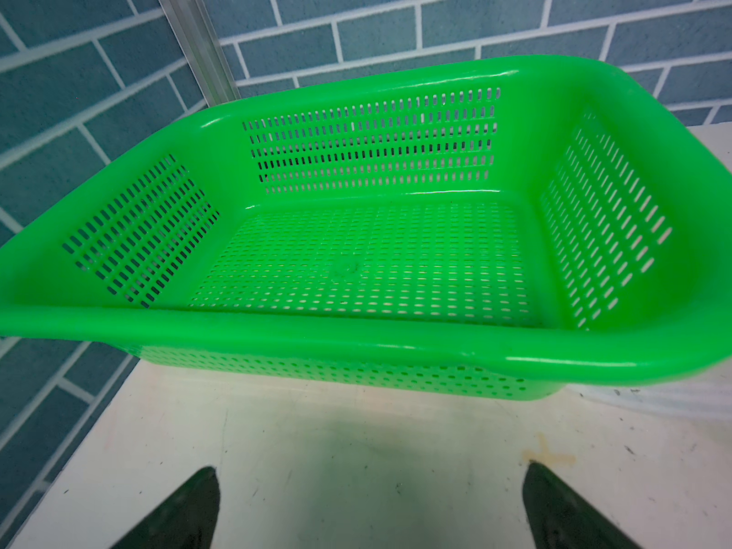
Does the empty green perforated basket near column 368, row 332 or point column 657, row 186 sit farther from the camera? point column 657, row 186
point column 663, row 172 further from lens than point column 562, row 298 no
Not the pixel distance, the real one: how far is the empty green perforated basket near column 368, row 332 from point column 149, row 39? around 16.4 in
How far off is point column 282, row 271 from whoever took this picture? around 11.1 in
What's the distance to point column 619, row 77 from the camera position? around 7.9 in
